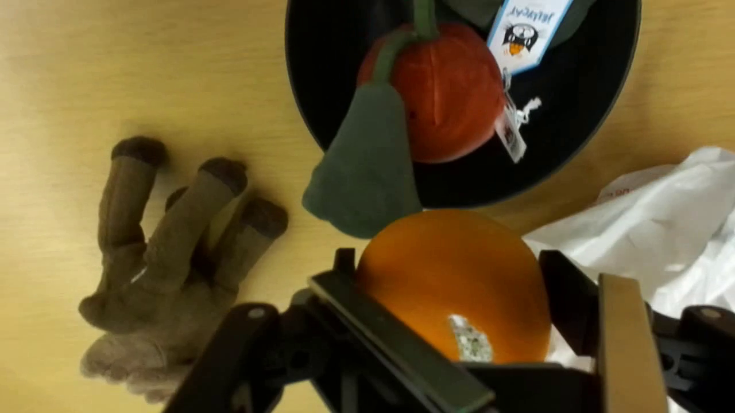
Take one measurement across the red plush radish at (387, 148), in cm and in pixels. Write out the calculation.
Actual size ≈ 12.4 cm
Opposite edges: (331, 223), (475, 34)
Apparent size = √((475 - 331)² + (223 - 34)²) = 238 px
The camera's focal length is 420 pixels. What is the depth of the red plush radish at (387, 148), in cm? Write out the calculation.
Distance from the camera = focal length · actual size / apparent size = 420 · 12.4 / 238 = 21.9 cm
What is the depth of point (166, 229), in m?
0.26
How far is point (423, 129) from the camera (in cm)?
21.8
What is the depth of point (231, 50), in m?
0.28
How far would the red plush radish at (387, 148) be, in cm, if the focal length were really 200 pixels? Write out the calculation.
Distance from the camera = focal length · actual size / apparent size = 200 · 12.4 / 238 = 10.4 cm
